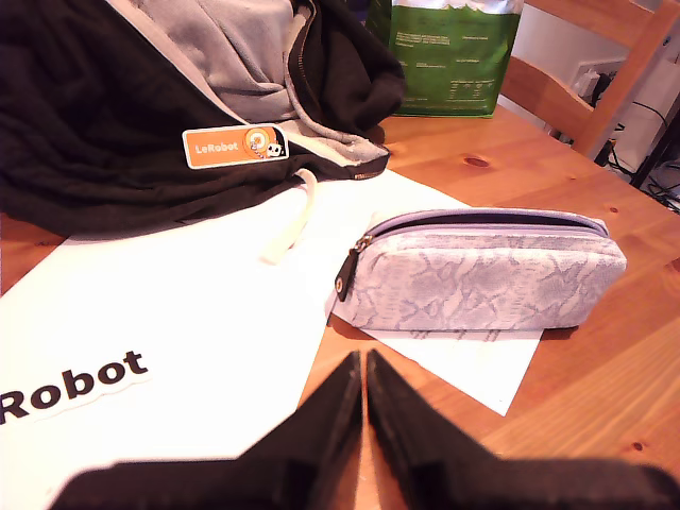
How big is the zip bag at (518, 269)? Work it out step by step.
Real size ≈ 18.8 cm
Edge pixels: (341, 269), (624, 269)
Apparent size = 624 - 341 = 283 px
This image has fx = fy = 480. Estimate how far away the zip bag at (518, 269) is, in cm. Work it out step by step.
Distance = focal length * real size / apparent size = 480 * 18.8 / 283 = 31.9 cm
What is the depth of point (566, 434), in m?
0.304
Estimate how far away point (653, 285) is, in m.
0.433
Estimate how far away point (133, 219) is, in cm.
37.3
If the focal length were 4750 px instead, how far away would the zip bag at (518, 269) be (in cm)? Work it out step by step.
Distance = focal length * real size / apparent size = 4750 * 18.8 / 283 = 315.5 cm
